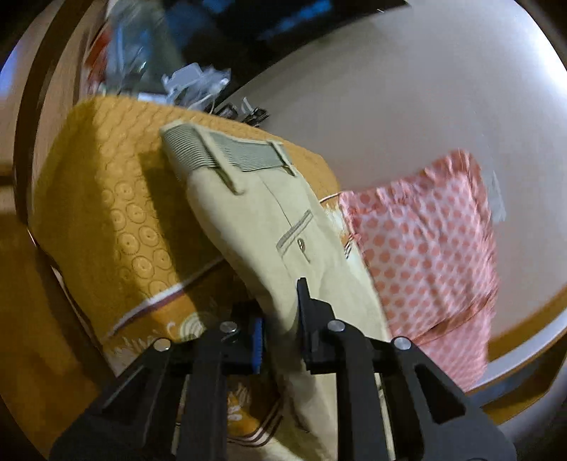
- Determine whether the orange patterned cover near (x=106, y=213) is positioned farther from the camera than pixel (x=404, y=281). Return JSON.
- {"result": false}
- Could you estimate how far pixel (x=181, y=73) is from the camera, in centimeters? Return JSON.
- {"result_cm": 40.3}
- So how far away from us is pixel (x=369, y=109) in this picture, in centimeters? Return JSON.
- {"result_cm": 54.5}
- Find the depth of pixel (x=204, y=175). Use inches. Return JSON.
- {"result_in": 3.5}
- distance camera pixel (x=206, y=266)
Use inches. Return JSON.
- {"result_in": 4.4}
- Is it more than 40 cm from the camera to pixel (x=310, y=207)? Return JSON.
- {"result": false}
